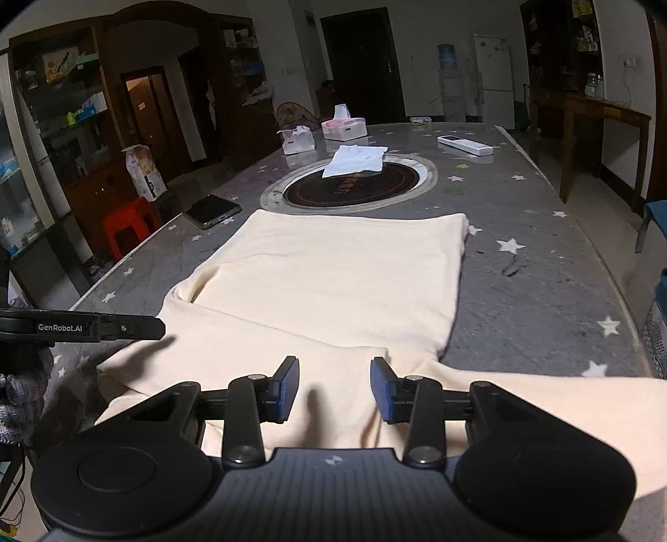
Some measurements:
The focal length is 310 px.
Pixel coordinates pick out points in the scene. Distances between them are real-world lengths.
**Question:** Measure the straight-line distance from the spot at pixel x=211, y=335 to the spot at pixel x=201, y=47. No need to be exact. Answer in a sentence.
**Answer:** The estimated distance from the spot at pixel x=201, y=47 to the spot at pixel x=211, y=335 is 414 cm.

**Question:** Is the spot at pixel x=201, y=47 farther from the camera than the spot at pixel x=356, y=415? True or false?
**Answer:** true

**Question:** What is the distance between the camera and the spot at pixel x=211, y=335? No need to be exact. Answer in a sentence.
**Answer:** From the lens, the spot at pixel x=211, y=335 is about 24 cm away.

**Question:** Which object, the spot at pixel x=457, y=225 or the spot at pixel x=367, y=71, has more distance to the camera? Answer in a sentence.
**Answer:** Comparing the spot at pixel x=457, y=225 with the spot at pixel x=367, y=71, the object at greater depth is the spot at pixel x=367, y=71.

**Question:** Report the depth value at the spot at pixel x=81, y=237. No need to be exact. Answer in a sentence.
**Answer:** Looking through the camera, the spot at pixel x=81, y=237 is about 150 cm away.

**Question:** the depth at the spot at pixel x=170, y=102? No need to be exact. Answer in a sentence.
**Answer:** From the lens, the spot at pixel x=170, y=102 is about 379 cm away.

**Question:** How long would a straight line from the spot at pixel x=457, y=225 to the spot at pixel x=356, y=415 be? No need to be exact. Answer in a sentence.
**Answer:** The distance from the spot at pixel x=457, y=225 to the spot at pixel x=356, y=415 is 22 cm.

